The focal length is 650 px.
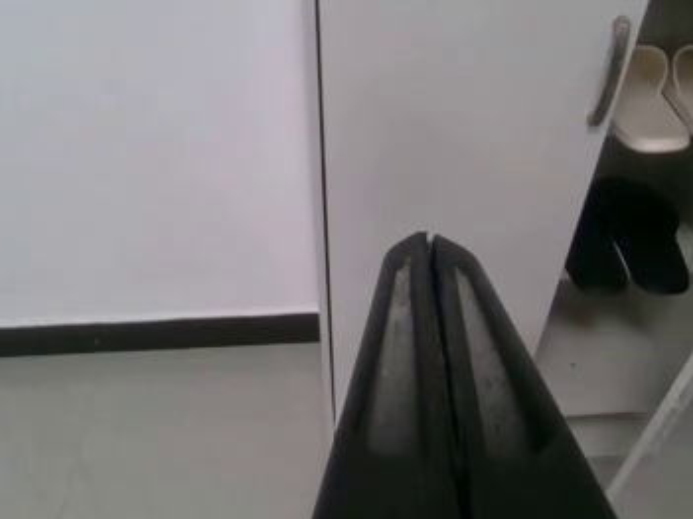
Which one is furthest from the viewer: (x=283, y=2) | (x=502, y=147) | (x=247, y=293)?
(x=247, y=293)

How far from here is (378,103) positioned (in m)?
0.583

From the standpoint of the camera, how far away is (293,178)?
103.1cm

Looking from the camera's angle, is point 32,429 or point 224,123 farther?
point 32,429

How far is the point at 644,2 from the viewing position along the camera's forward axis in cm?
53.4

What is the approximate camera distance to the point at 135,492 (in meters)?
1.089

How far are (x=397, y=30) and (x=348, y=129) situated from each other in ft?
0.333

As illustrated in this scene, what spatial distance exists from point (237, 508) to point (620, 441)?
0.678 meters

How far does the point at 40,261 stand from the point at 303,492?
1.956 feet

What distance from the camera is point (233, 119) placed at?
95.5 cm

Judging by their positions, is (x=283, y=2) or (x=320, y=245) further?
(x=283, y=2)

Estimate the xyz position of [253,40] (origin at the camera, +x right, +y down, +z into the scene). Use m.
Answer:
(-0.123, -0.292, 0.878)

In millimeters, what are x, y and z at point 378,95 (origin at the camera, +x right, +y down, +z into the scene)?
(28, -145, 576)

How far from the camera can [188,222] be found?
1.081m

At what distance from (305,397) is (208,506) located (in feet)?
0.836

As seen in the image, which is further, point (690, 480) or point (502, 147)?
point (690, 480)

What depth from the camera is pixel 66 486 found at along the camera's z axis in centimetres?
109.6

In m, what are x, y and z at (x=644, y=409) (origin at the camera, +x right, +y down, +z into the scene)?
(0.486, 0.244, 1.019)

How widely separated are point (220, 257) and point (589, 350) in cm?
66.2

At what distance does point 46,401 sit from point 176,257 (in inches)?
14.88

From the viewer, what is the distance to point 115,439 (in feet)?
3.781

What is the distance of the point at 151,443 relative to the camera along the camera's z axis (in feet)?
3.769

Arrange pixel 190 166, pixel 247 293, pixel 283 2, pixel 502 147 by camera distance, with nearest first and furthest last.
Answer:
pixel 502 147 → pixel 283 2 → pixel 190 166 → pixel 247 293
